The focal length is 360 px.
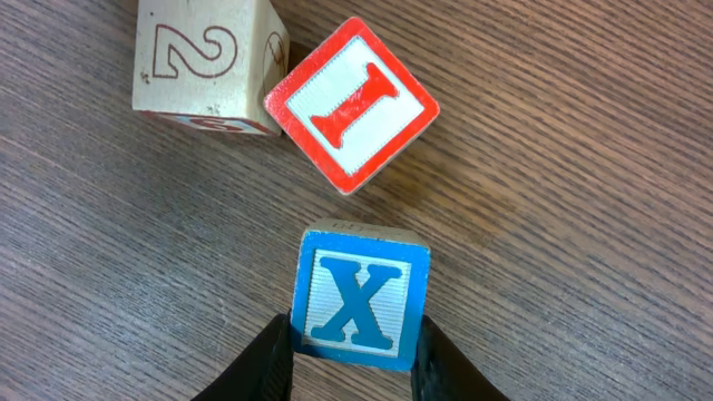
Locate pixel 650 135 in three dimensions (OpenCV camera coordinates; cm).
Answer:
(9.0, -1.9, 10.9)

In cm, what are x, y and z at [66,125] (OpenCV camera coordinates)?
(-9.4, -2.4, 11.7)

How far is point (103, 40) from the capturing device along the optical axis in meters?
0.116

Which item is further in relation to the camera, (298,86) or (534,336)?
(534,336)

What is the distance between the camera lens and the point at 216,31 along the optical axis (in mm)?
83

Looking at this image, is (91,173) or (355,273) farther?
(91,173)

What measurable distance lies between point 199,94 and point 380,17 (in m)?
0.061

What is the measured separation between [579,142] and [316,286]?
90 mm

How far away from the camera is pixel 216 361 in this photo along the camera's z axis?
11.7cm

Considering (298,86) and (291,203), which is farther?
(291,203)

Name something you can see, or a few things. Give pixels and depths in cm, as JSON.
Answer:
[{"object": "cream cube", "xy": [205, 61], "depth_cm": 8.3}]

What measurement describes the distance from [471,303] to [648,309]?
5.4cm

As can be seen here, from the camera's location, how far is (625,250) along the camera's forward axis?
11.0 centimetres

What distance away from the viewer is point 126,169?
11.7 centimetres

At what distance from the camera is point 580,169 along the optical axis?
0.110 metres

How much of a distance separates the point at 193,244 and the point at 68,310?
4.9 cm

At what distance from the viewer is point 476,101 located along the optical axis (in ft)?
0.363

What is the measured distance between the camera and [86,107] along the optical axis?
117 millimetres
